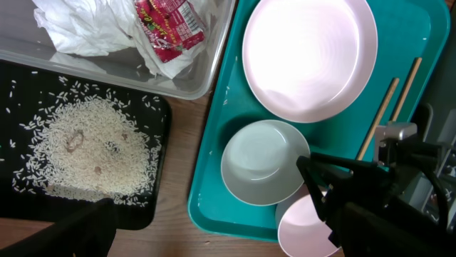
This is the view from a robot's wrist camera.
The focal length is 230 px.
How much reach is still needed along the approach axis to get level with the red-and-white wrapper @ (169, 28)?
211 millimeters
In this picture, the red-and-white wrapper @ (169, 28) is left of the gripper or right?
left
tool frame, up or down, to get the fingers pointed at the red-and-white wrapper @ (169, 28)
up
